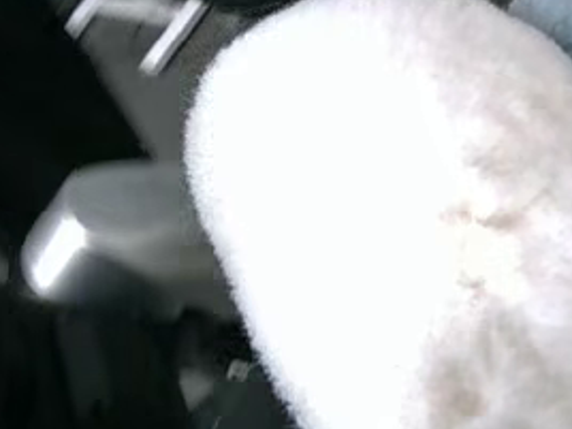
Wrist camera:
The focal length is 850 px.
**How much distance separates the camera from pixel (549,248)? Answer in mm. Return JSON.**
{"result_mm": 59}

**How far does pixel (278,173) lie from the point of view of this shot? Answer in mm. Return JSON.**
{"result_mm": 67}

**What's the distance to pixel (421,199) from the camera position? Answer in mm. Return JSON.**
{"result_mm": 61}

